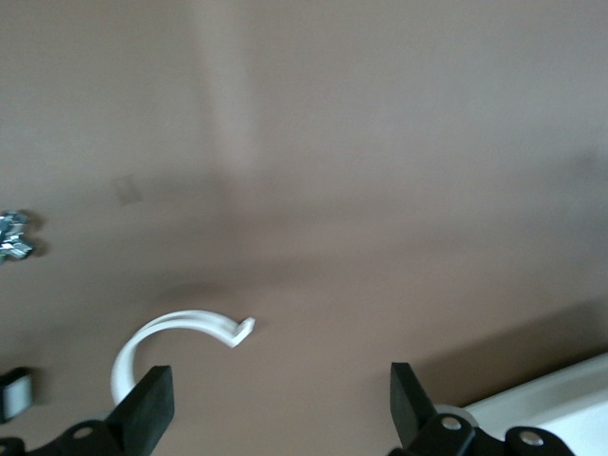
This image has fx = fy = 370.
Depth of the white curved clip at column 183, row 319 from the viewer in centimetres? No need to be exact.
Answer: Approximately 41 cm.
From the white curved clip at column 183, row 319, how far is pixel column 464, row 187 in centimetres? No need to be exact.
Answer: Approximately 34 cm.
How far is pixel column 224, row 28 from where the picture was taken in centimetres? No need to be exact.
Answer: Approximately 35 cm.
